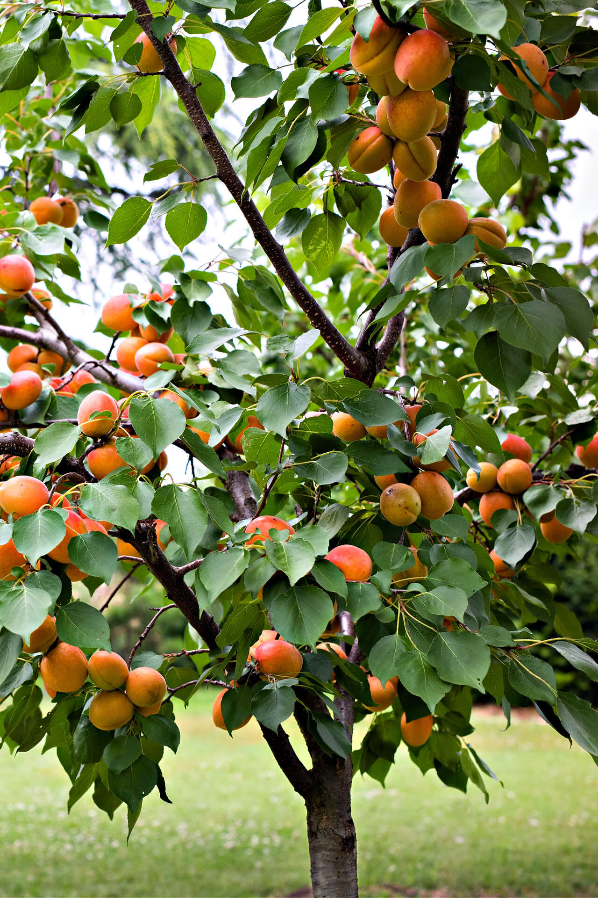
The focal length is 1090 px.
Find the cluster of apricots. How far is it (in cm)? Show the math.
Pixel: (425, 125)
Endpoints: (425, 11), (433, 278)
Size in pixels = √((433 - 425)² + (278 - 11)²) = 267 px
Real size ≈ 22.1 cm
Depth = focal length · real size / size in pixels = 1090 · 22.1 / 267 = 90.2 cm
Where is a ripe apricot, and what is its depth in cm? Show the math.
Pixel: (423, 60)
Endpoints: (411, 89), (435, 32)
Size in pixels = √((435 - 411)² + (89 - 32)²) = 62 px
Real size ≈ 4.6 cm
Depth = focal length · real size / size in pixels = 1090 · 4.6 / 62 = 80.9 cm
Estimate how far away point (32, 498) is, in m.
0.903
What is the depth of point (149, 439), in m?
0.897
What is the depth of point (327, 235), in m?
1.121
